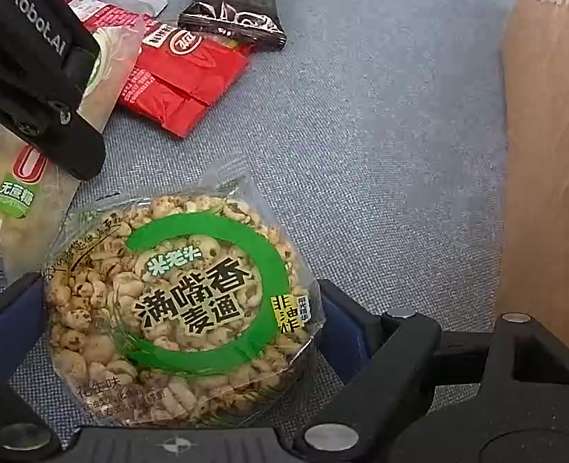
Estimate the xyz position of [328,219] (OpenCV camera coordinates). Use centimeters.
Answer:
(1.7, -0.5, 20.3)

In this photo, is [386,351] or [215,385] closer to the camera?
[386,351]

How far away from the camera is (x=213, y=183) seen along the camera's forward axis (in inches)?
8.14

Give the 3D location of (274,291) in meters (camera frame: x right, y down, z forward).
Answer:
(-0.002, 0.015, 0.131)

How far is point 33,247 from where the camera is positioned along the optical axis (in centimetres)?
15.9

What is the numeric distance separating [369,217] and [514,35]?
16.6 centimetres

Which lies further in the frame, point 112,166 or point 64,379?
point 112,166

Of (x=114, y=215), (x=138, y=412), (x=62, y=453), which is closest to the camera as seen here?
(x=62, y=453)

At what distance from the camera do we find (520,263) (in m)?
0.172

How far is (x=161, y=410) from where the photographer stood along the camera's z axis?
0.369 feet

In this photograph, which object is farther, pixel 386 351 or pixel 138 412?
pixel 138 412

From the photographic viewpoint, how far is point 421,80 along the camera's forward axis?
0.266 meters

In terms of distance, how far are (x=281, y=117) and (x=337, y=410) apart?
183 millimetres

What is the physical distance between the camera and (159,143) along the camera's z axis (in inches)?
8.51

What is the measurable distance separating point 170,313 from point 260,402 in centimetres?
3.1

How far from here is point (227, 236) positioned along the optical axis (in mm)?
142

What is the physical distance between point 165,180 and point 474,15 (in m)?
0.251

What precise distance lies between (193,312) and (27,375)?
5.8cm

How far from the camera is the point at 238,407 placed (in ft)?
0.385

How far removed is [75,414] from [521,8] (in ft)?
0.996

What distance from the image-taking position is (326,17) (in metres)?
0.295

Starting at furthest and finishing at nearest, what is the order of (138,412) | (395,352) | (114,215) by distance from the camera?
(114,215) → (138,412) → (395,352)

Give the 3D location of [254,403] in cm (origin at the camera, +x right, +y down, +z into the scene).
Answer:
(-0.6, 4.1, 11.9)
